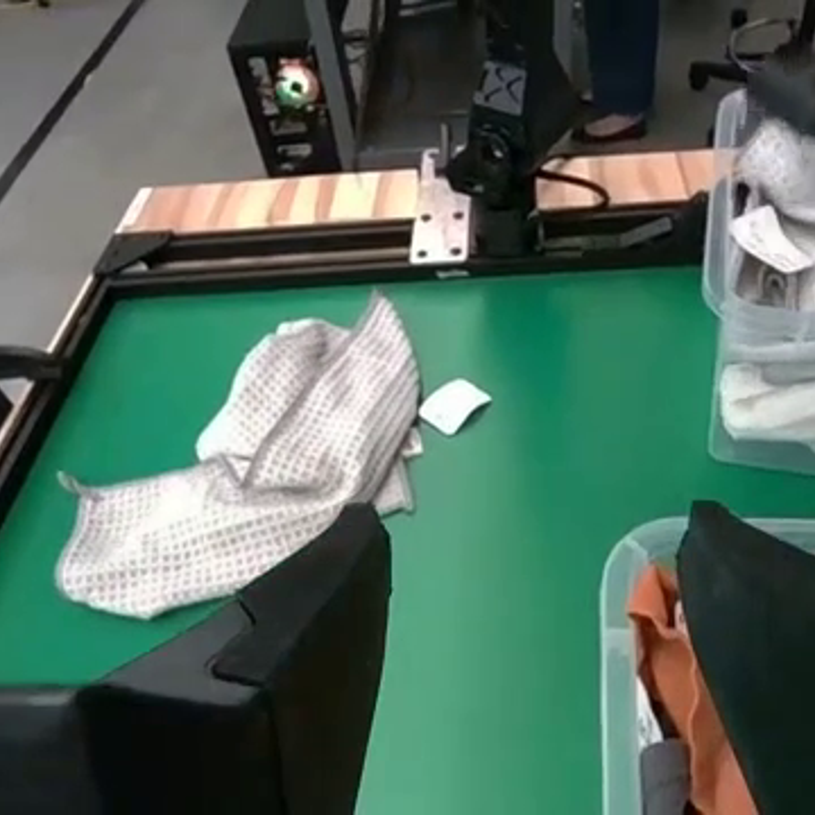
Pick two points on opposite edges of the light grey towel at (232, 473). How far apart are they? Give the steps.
Real span ~ 27.2 cm
Edges: (59, 560), (417, 381)
Span in the image = sqrt((417 - 59)**2 + (560 - 381)**2) = 400 px
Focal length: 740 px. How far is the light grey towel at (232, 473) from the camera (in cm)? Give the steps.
Depth = focal length * real span / span in the image = 740 * 27.2 / 400 = 50.3 cm
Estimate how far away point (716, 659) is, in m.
0.09
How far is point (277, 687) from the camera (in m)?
0.06
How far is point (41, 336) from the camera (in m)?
2.04
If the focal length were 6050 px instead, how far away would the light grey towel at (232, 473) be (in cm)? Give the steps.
Depth = focal length * real span / span in the image = 6050 * 27.2 / 400 = 411.4 cm
